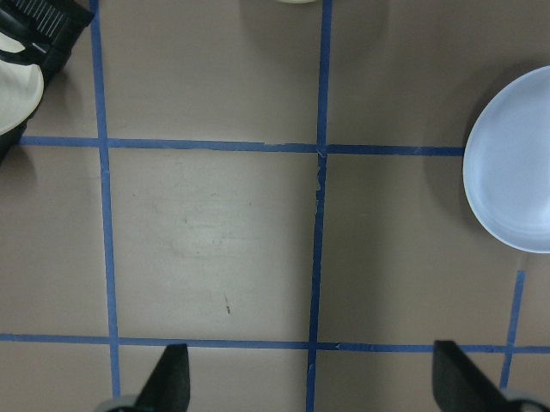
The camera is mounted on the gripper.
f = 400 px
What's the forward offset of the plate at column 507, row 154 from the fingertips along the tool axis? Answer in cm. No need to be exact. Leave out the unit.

29

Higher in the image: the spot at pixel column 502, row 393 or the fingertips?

the fingertips

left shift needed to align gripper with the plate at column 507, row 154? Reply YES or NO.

NO

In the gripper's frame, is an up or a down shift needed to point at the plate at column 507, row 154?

up

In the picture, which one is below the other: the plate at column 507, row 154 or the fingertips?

the fingertips

